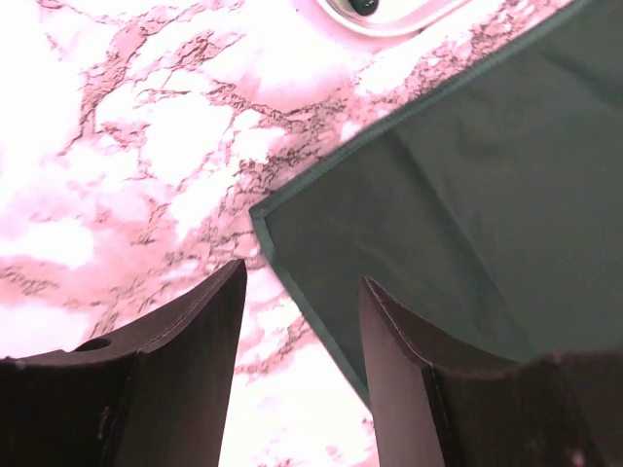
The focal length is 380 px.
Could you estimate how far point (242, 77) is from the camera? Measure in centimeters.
21.7 centimeters

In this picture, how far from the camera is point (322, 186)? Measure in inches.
9.2 inches

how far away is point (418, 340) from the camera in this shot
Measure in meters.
0.084 meters

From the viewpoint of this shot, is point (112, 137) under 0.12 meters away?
no

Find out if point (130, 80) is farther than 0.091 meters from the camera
yes

